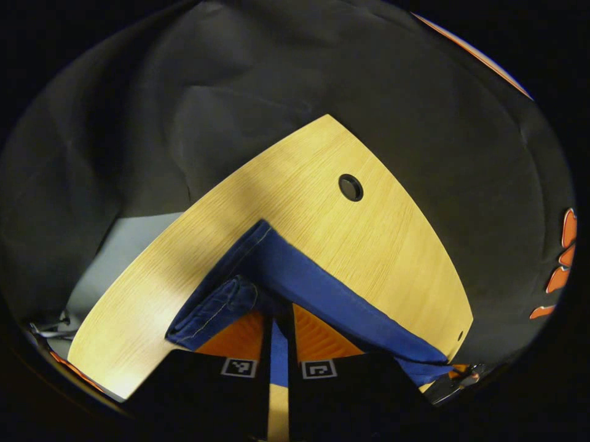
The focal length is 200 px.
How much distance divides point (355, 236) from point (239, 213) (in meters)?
0.186

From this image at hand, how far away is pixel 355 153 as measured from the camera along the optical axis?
0.373m

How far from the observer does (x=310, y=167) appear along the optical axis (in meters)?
0.315

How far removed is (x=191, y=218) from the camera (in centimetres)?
21.5

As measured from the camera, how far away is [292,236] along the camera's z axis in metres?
0.263

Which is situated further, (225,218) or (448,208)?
(448,208)

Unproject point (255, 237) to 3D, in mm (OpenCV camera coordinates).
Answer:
(-47, 23, 235)

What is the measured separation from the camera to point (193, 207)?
22.1cm

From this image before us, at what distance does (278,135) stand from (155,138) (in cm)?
39.1

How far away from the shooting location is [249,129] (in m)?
0.475

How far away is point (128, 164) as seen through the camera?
46.5cm

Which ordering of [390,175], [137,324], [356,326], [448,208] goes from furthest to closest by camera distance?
[390,175] → [448,208] → [356,326] → [137,324]

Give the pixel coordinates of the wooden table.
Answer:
[381,246]

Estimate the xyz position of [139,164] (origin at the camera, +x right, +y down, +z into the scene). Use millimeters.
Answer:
(-539, -236, 505)

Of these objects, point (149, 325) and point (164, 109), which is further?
point (164, 109)

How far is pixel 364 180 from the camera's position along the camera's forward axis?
360 millimetres

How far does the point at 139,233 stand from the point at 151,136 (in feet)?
1.890

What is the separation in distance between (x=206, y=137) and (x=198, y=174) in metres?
0.199
